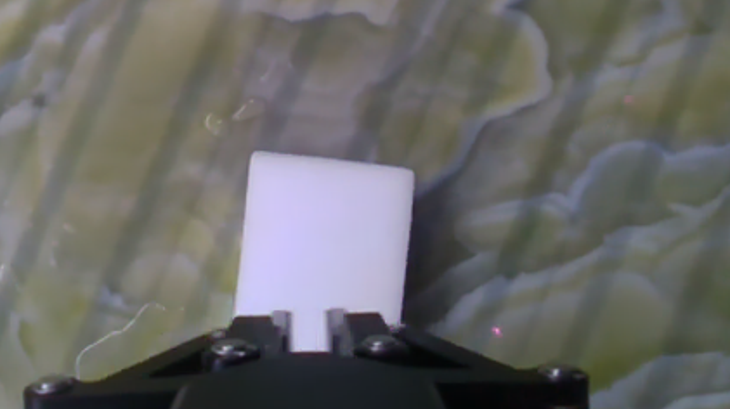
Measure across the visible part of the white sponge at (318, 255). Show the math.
True size ≈ 6.7 cm
Edges: (243, 248), (405, 264)
Size in the image = √((405 - 243)² + (264 - 248)²) = 163 px
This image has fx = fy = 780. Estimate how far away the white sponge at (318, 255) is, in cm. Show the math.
Depth = focal length · true size / size in the image = 780 · 6.7 / 163 = 32.1 cm
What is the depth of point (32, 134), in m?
0.35
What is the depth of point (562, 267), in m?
0.35
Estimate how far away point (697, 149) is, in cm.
34.8
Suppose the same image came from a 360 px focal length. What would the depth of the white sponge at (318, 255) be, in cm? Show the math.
Depth = focal length · true size / size in the image = 360 · 6.7 / 163 = 14.8 cm
